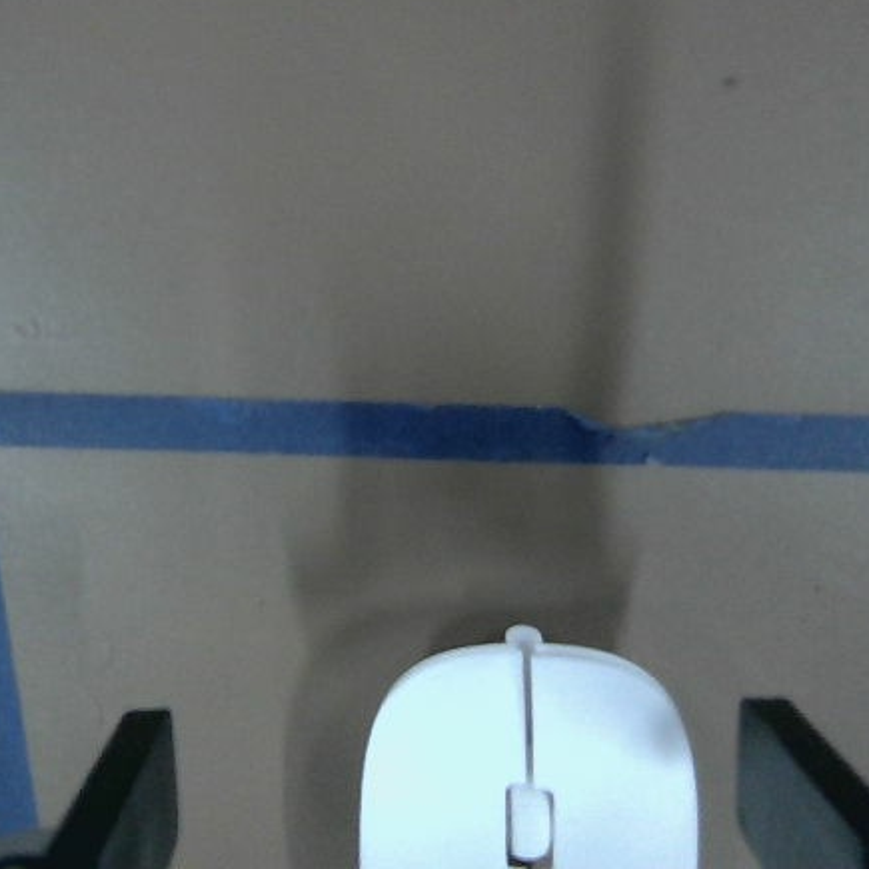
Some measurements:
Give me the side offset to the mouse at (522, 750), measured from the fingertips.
Right: 11 mm
